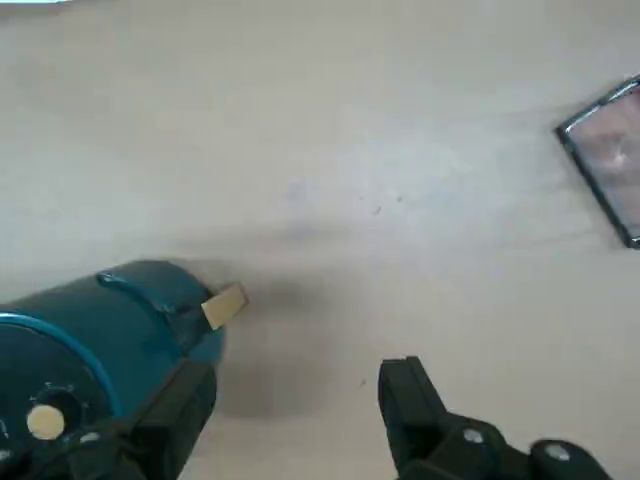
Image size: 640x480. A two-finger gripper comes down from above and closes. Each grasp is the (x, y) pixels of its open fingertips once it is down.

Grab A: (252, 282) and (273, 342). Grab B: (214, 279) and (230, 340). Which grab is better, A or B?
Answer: B

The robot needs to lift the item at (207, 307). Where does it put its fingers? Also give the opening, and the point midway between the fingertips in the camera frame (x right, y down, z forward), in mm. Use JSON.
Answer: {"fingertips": [[206, 287], [229, 333]], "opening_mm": 68, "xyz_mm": [-135, 86, 501]}

